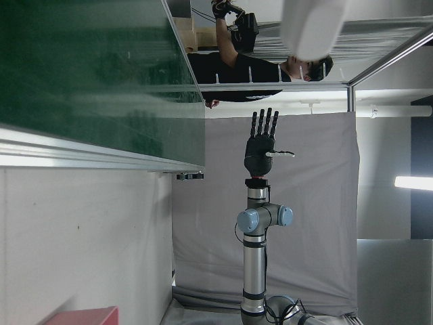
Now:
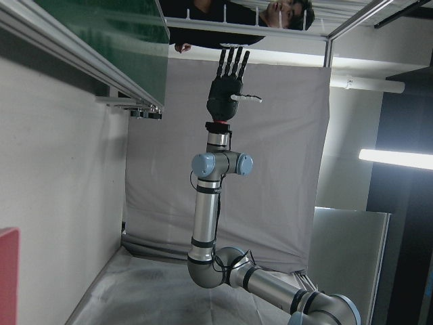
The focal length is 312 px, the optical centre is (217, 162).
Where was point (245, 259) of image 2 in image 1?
[296, 308]
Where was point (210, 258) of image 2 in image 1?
[262, 310]
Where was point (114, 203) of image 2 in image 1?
[165, 258]
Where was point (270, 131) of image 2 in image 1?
[304, 176]
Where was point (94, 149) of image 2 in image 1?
[149, 214]
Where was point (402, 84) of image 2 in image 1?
[429, 108]
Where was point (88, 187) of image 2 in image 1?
[146, 249]
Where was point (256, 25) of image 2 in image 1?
[280, 81]
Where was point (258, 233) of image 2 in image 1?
[303, 277]
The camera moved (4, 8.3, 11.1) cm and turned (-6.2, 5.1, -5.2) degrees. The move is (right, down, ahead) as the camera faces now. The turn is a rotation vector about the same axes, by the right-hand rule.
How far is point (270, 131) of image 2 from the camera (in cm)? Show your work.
Same point in image 1: (304, 176)
Lens distortion: small
Corrected for the turn = (304, 176) rotated by (6.2, -5.1, 5.2) degrees = (275, 149)
Parallax in y = 149 − 131 = 18 px
Pixels from centre = 149 − 162 = -13 px
Depth = (focal length × move down − pixels from centre × move ahead) ÷ parallax = (312 × 8.3 − (-13) × 11.1) ÷ 18 = (2589.6 − (-144.3)) ÷ 18 = 2733.9 ÷ 18 = 151.9 cm
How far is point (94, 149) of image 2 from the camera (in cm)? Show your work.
Same point in image 1: (149, 214)
Lens distortion: small
Corrected for the turn = (149, 214) rotated by (6.2, -5.1, 5.2) degrees = (117, 173)
Parallax in y = 173 − 149 = 24 px
Pixels from centre = 173 − 162 = 11 px
Depth = (focal length × move down − pixels from centre × move ahead) ÷ parallax = (312 × 8.3 − 11 × 11.1) ÷ 24 = (2589.6 − 122.1) ÷ 24 = 2467.5 ÷ 24 = 102.8 cm
